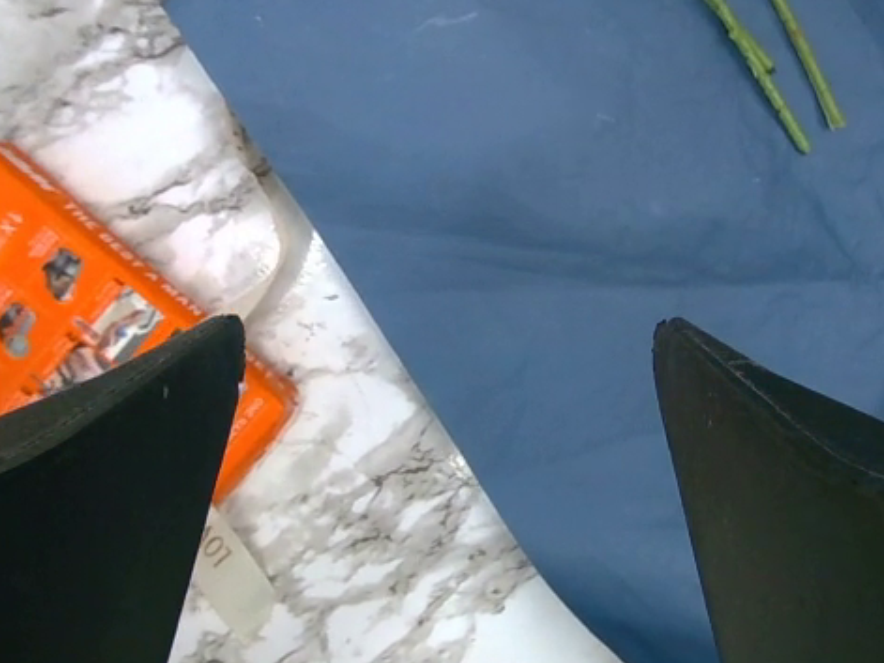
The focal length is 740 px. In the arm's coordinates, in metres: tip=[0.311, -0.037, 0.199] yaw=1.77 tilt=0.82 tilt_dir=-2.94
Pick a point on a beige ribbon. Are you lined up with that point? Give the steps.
Beige ribbon: at (288, 252)
Going straight down, the gripper lands at: (464, 258)
Offset right in the image ~ -0.081 m
Offset up in the image ~ 0.003 m
Image right, in the arm's axes = (cos(yaw), sin(yaw)) = (cos(1.77), sin(1.77)) = (-0.198, 0.980)
Image up, in the arm's axes = (-sin(yaw), cos(yaw)) = (-0.980, -0.198)
Move = offset right * image right + offset up * image up = -0.081 * (-0.198, 0.980) + 0.003 * (-0.980, -0.198) = (0.013, -0.080) m
New position = tip + move = (0.311, -0.037) + (0.013, -0.080) = (0.324, -0.117) m
Distance to move = sqrt(0.013**2 + (-0.080)**2) = 0.081 m
Lined up (within 0.02 m)? 0.081 >= 0.02, so no
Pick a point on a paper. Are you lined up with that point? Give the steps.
Paper: at (622, 141)
Going straight down, the gripper lands at: (464, 258)
Offset right in the image ~ 0.071 m
Offset up in the image ~ 0.053 m
Image right, in the arm's axes = (cos(yaw), sin(yaw)) = (cos(1.77), sin(1.77)) = (-0.198, 0.980)
Image up, in the arm's axes = (-sin(yaw), cos(yaw)) = (-0.980, -0.198)
Move = offset right * image right + offset up * image up = 0.071 * (-0.198, 0.980) + 0.053 * (-0.980, -0.198) = (-0.066, 0.059) m
New position = tip + move = (0.311, -0.037) + (-0.066, 0.059) = (0.245, 0.022) m
Distance to move = sqrt((-0.066)**2 + 0.059**2) = 0.089 m
Lined up (within 0.02 m)? 0.089 >= 0.02, so no
